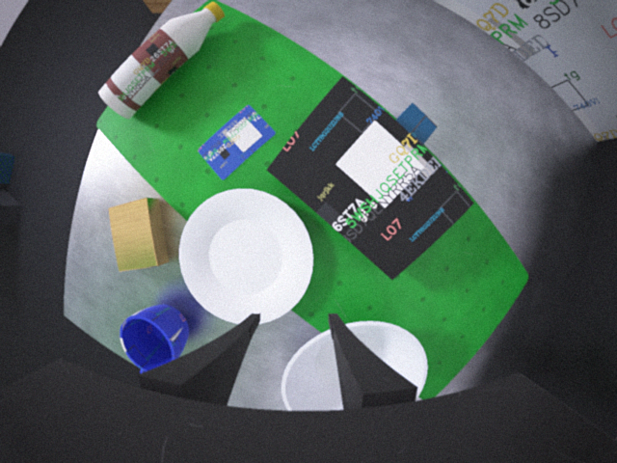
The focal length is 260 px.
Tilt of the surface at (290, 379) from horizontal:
60 degrees
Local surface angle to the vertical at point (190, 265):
72 degrees
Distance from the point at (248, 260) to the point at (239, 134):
6.0 inches
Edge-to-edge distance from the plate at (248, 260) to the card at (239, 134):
0.9 inches
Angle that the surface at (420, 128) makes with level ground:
0 degrees
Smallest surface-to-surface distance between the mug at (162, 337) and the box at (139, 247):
2.0 inches
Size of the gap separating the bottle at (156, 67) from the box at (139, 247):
4.5 inches
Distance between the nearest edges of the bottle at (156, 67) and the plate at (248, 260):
6.5 inches
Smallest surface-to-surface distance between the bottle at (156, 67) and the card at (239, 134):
4.3 inches
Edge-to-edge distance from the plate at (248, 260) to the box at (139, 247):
1.0 inches
